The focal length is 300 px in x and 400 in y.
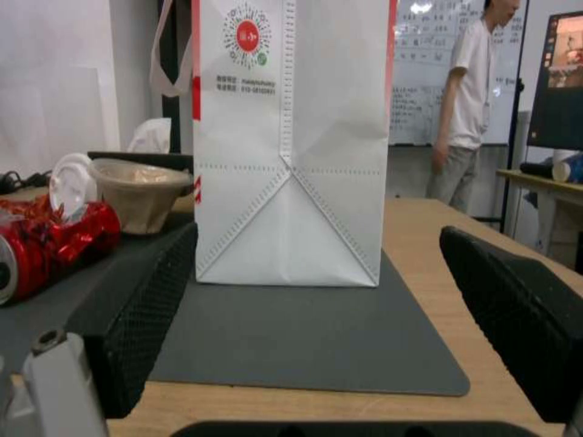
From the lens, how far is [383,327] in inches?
9.40

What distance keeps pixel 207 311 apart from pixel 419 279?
0.221m

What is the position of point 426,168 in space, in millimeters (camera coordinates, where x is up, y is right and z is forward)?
(354, 1252, 2751)

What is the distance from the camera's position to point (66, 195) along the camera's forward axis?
44.7 centimetres

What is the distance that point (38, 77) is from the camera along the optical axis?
2.511 ft

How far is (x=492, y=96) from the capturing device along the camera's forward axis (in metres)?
2.401

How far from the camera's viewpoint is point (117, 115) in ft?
2.549

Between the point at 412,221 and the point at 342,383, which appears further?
the point at 412,221

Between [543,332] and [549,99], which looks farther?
[549,99]

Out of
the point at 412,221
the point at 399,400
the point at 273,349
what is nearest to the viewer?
the point at 399,400

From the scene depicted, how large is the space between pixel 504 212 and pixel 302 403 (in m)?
2.968

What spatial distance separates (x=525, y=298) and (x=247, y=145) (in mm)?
251

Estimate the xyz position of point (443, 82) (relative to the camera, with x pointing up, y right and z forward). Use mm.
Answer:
(844, 1247, 2411)

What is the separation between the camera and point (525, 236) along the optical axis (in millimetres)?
2621

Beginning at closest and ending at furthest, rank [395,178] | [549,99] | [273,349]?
[273,349], [549,99], [395,178]

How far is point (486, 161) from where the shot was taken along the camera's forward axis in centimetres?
274.4

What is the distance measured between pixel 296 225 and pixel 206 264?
0.097 metres

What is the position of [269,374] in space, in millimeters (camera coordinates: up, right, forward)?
(-75, -15, 191)

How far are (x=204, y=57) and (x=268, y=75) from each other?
6.2 centimetres

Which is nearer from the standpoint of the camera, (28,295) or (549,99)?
(28,295)

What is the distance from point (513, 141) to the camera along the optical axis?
2477 mm

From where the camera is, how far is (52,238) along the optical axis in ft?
0.989

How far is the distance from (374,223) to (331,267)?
55 mm
